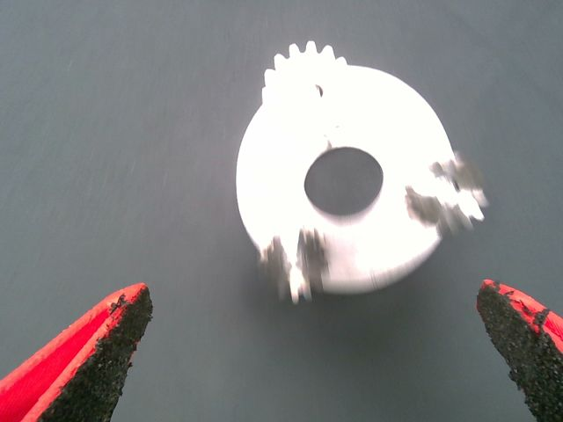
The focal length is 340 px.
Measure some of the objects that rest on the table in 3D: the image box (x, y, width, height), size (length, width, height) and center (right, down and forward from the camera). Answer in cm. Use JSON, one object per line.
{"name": "white ring with gears", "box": [237, 41, 219, 259], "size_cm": [14.0, 13.0, 2.1], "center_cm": [3.7, -1.9, 21.0]}

